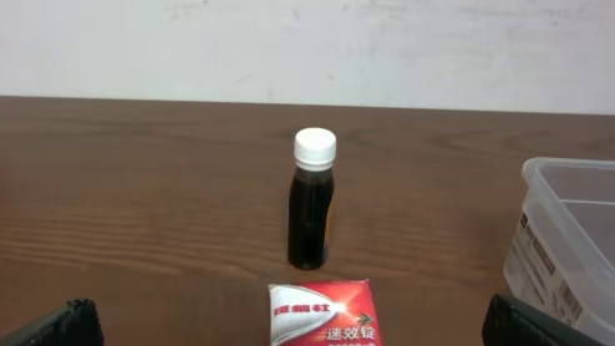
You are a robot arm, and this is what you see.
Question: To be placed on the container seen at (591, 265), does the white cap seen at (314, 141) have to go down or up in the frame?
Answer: Down.

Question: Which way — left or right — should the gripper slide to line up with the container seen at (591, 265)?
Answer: Right.

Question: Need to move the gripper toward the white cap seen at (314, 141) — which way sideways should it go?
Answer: Right.

